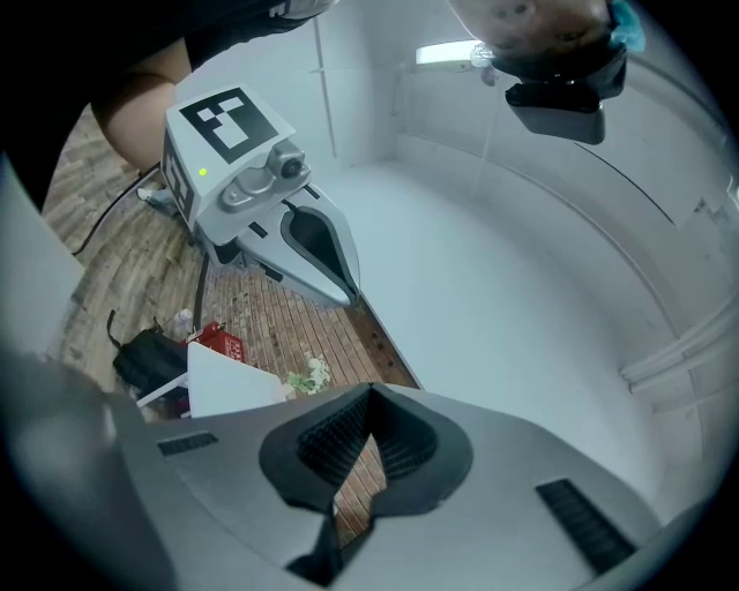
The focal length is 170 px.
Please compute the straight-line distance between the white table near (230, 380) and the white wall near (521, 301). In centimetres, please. 158.7
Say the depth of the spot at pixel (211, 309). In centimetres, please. 120.3
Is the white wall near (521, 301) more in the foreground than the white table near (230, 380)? No.
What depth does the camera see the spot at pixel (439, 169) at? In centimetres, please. 186.4
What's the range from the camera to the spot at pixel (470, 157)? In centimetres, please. 143.1
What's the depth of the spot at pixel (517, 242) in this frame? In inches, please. 48.5
